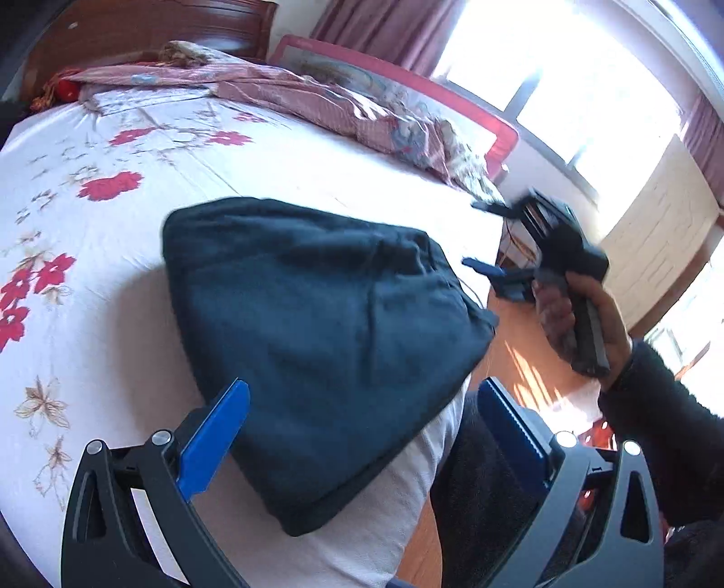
Is the separation between the spot at column 391, row 74 and the camera under 2 meters? (Y/N)
Answer: Y
the spot at column 440, row 418 vs the spot at column 197, row 348, which is further away
Answer: spot at column 440, row 418
Which has the larger distance to the camera, the spot at column 528, row 316 or the spot at column 135, row 180?
Answer: spot at column 528, row 316
Range to the spot at column 159, row 260 in m? Round it. Leave out the unit.
Answer: 0.21
The spot at column 200, row 514 — depth in m? Round it. Leave out the unit.
Answer: 0.11
how far is the spot at column 440, row 418 from the spot at column 135, row 180 in real life
Measure in m. Round it. Leave out the unit.
Answer: 0.46
